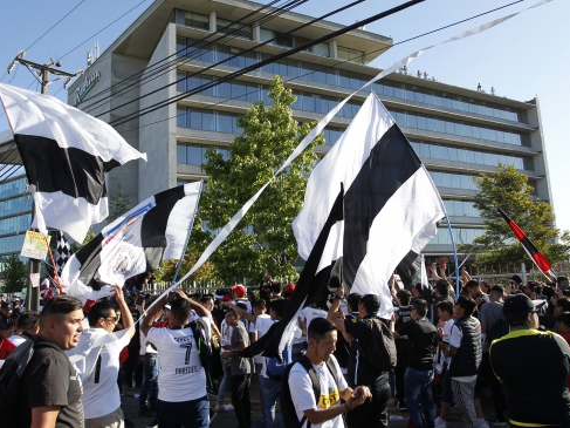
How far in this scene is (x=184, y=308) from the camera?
5574mm

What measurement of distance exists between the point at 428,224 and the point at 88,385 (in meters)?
4.10

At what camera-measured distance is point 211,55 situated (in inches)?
1667

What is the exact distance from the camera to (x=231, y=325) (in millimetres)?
8341

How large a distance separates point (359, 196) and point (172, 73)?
34.6 metres

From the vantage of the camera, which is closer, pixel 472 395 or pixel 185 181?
pixel 472 395

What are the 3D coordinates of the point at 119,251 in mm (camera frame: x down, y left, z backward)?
(440, 1938, -6209)

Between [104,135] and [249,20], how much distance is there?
39.9 meters

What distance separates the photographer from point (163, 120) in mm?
40337

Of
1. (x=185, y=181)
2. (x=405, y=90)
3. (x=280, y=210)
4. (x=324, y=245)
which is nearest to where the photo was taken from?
(x=324, y=245)

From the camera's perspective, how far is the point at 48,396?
2.70 metres

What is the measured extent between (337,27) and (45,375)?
48.0m

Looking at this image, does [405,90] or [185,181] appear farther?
[405,90]

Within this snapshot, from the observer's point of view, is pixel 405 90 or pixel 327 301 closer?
pixel 327 301

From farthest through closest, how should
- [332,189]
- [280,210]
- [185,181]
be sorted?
[185,181]
[280,210]
[332,189]

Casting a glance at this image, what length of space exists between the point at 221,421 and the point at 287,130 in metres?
15.6

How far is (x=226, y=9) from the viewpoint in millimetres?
43445

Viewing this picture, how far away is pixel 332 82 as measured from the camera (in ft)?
156

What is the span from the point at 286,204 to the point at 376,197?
15.1 meters

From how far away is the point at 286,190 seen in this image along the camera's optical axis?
21.8 meters

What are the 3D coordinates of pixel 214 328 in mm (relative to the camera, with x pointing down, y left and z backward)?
(1416, 869, -6574)

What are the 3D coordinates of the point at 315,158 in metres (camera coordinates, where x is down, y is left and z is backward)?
(-2.52, -1.38, -24.55)

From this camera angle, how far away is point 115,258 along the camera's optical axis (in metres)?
6.16
